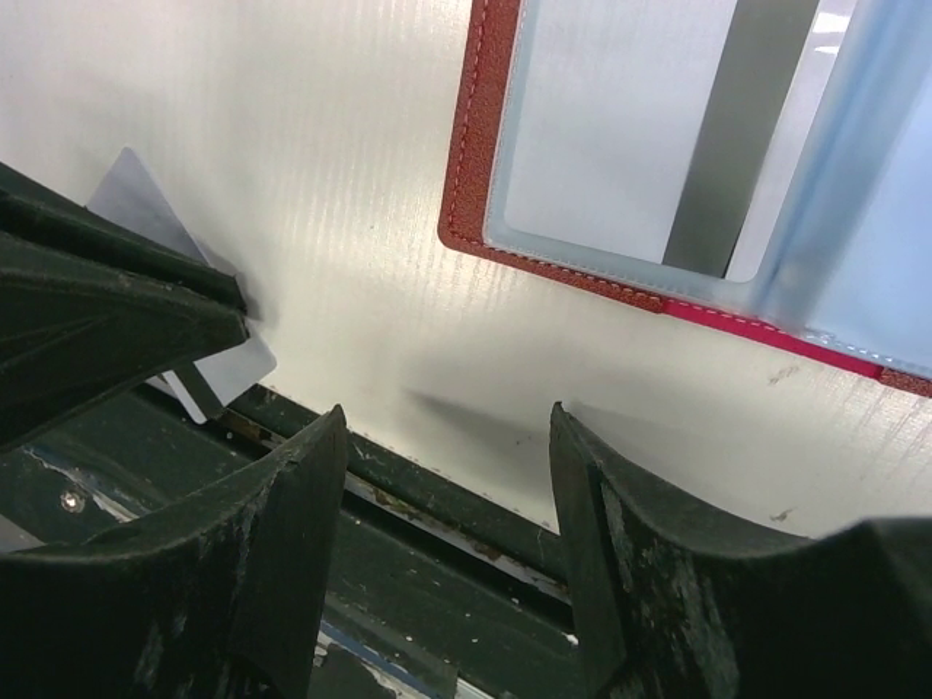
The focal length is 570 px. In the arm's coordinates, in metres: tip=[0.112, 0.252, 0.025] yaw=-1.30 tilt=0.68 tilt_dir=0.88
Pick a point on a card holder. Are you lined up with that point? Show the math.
Card holder: pixel (714, 163)
Where the gripper would land if it went straight down: (470, 406)
Offset right in the image ≈ 0.057 m
Offset up in the image ≈ 0.065 m
Image right, in the arm's axes = (cos(yaw), sin(yaw)) = (cos(-1.30), sin(-1.30)) = (0.267, -0.964)
Image up, in the arm's axes = (-sin(yaw), cos(yaw)) = (0.964, 0.267)
Move = offset right × image right + offset up × image up = 0.057 × (0.267, -0.964) + 0.065 × (0.964, 0.267) = (0.078, -0.038) m
Goal = tip + move = (0.112, 0.252) + (0.078, -0.038) = (0.190, 0.214) m
Length of the move = √(0.078² + (-0.038)²) = 0.087 m
Lined up (within 0.02 m)? 0.087 ≥ 0.02, so no
